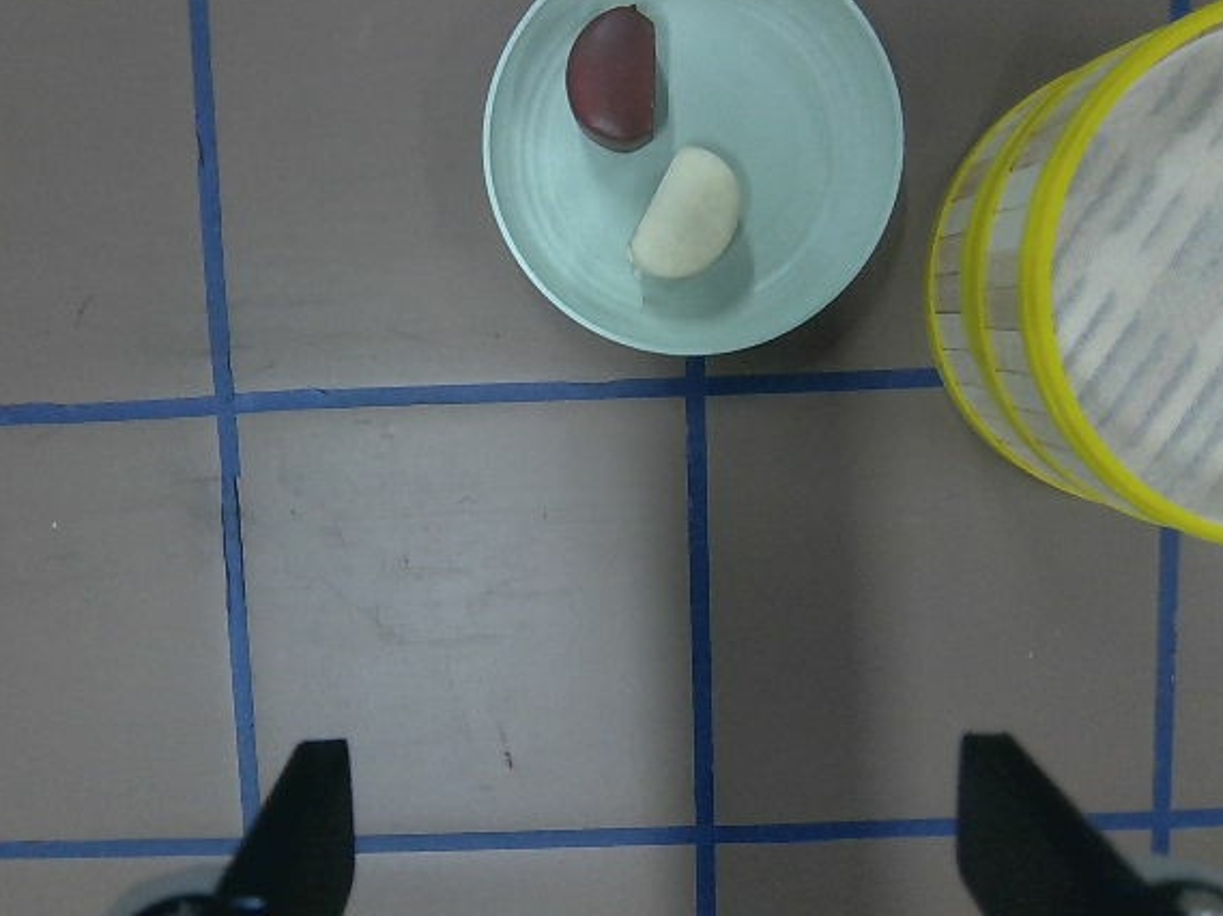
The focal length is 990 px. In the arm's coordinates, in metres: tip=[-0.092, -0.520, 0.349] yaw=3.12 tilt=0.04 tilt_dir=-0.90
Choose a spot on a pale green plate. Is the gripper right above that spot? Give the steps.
Pale green plate: pixel (777, 78)
Where the gripper would land: (612, 462)
Error right in the image ~ 0.082 m
Error up in the image ~ 0.191 m
Image right, in the arm's axes = (cos(yaw), sin(yaw)) = (cos(3.12), sin(3.12)) = (-1.000, 0.022)
Image up, in the arm's axes = (-sin(yaw), cos(yaw)) = (-0.022, -1.000)
Move = error right * image right + error up * image up = 0.082 * (-1.000, 0.022) + 0.191 * (-0.022, -1.000) = (-0.086, -0.189) m
Target = tip + move = (-0.092, -0.520) + (-0.086, -0.189) = (-0.178, -0.709) m
Distance to move = sqrt((-0.086)**2 + (-0.189)**2) = 0.208 m
Lined up (within 0.02 m)? 0.208 >= 0.02, so no
